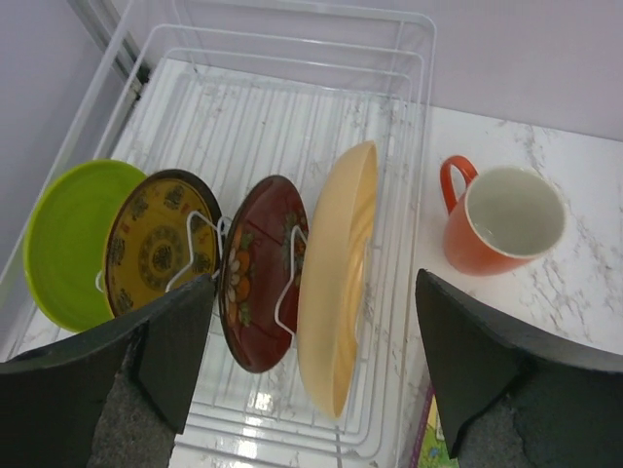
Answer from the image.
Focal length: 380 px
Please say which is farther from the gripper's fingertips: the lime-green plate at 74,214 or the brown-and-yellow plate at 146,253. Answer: lime-green plate
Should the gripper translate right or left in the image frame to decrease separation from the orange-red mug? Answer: right
